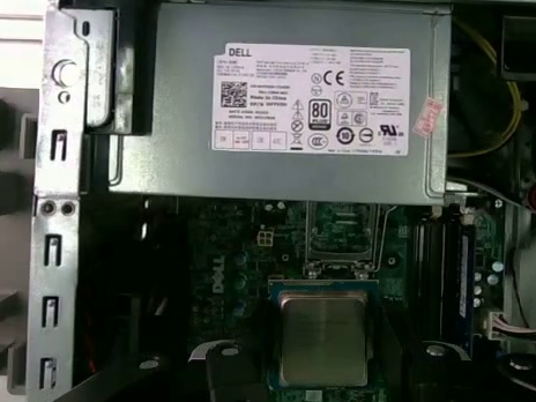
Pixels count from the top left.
- Is the cpu located at (322, 337) narrow enough for the fingers, given they open to 10 mm? Return JSON.
- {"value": false}
- To put the cpu located at (322, 337) at the grey power-supply box located at (298, 108), which way in the frame must it move? Answer with up or down. Return JSON.
- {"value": "up"}
